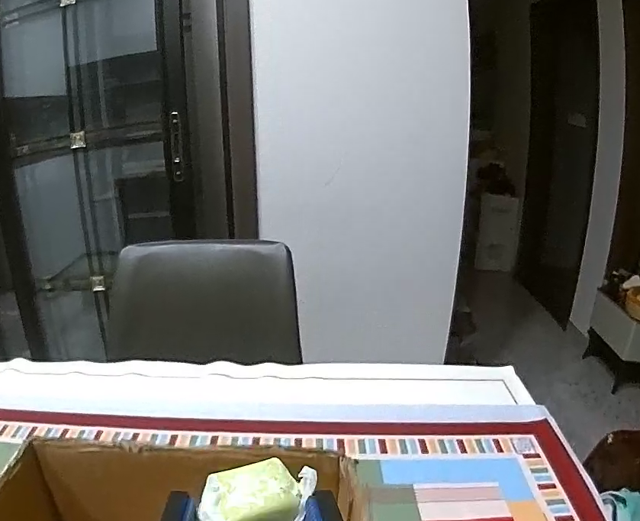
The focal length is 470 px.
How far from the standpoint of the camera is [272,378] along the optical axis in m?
0.640

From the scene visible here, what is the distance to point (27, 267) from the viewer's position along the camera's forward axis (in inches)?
59.18

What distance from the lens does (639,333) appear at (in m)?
1.811

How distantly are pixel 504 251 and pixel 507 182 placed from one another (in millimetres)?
531

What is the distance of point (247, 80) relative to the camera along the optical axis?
4.020ft

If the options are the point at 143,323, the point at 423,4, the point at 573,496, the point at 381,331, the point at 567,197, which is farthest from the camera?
the point at 567,197

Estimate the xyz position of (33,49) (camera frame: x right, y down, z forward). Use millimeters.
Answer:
(-890, -777, 1262)

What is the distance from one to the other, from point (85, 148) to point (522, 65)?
3007 millimetres

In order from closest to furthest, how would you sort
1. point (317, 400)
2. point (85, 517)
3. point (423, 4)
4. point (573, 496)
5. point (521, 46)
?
point (85, 517) → point (573, 496) → point (317, 400) → point (423, 4) → point (521, 46)

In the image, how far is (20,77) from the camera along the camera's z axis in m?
1.287

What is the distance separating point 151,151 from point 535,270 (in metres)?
2.704

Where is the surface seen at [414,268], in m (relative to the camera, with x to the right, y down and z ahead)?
(0.281, 0.017, 1.391)

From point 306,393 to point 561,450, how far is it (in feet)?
1.142

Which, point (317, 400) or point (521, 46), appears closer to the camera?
point (317, 400)

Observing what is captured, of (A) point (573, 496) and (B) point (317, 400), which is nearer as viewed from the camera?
(A) point (573, 496)

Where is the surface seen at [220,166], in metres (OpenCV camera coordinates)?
(-0.288, -0.293, 1.391)

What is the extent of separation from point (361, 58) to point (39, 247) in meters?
1.245

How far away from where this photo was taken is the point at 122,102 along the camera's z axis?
134.0 centimetres

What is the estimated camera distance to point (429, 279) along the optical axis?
1.400 meters

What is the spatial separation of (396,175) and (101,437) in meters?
1.046

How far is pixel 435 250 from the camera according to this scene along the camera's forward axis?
137.5 centimetres

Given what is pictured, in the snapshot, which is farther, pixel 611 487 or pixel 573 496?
pixel 611 487

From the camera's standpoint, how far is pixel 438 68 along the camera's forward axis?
1.216m
